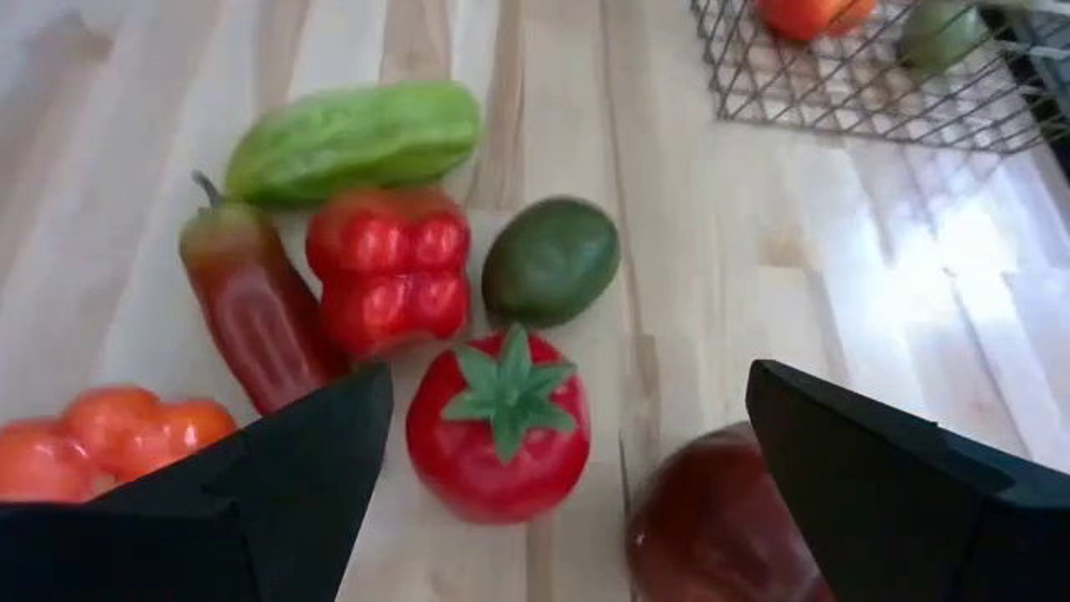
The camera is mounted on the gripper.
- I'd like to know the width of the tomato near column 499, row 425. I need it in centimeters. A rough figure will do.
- 6 centimetres.
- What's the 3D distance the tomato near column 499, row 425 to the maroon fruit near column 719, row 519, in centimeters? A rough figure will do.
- 8 centimetres.
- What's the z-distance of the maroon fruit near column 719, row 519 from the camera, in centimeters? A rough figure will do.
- 17 centimetres.
